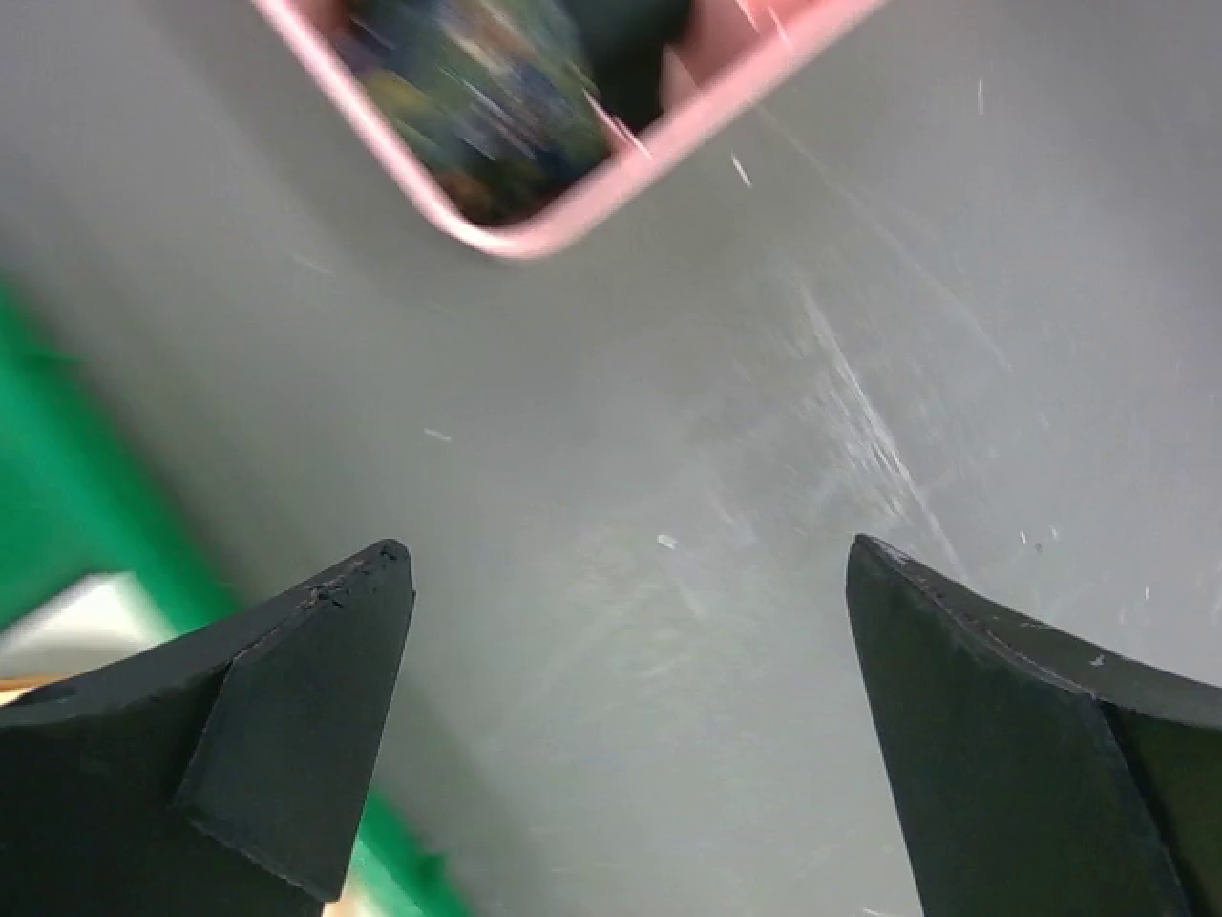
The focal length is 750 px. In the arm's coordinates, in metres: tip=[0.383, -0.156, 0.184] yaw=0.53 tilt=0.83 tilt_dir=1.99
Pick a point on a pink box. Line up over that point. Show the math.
Pink box: at (774, 39)
Going straight down, the gripper lands at: (583, 484)
Gap right in the image ≈ 0.055 m
Gap up in the image ≈ 0.145 m
Image right, in the arm's axes = (cos(yaw), sin(yaw)) = (cos(0.53), sin(0.53)) = (0.863, 0.506)
Image up, in the arm's axes = (-sin(yaw), cos(yaw)) = (-0.506, 0.863)
Move = gap right × image right + gap up × image up = 0.055 × (0.863, 0.506) + 0.145 × (-0.506, 0.863) = (-0.026, 0.153) m
Target = tip + move = (0.383, -0.156) + (-0.026, 0.153) = (0.357, -0.003) m
Length of the move = √((-0.026)² + 0.153²) = 0.155 m
Lined up already (within 0.02 m)? 0.155 ≥ 0.02, so no
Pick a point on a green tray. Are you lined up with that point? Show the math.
Green tray: at (83, 514)
Going straight down, the gripper lands at: (583, 484)
Gap right in the image ≈ -0.166 m
Gap up in the image ≈ -0.002 m
Image right, in the arm's axes = (cos(yaw), sin(yaw)) = (cos(0.53), sin(0.53)) = (0.863, 0.506)
Image up, in the arm's axes = (-sin(yaw), cos(yaw)) = (-0.506, 0.863)
Move = gap right × image right + gap up × image up = -0.166 × (0.863, 0.506) + (-0.002) × (-0.506, 0.863) = (-0.142, -0.086) m
Target = tip + move = (0.383, -0.156) + (-0.142, -0.086) = (0.241, -0.242) m
Length of the move = √((-0.142)² + (-0.086)²) = 0.166 m
Lined up (within 0.02 m)? 0.166 ≥ 0.02, so no
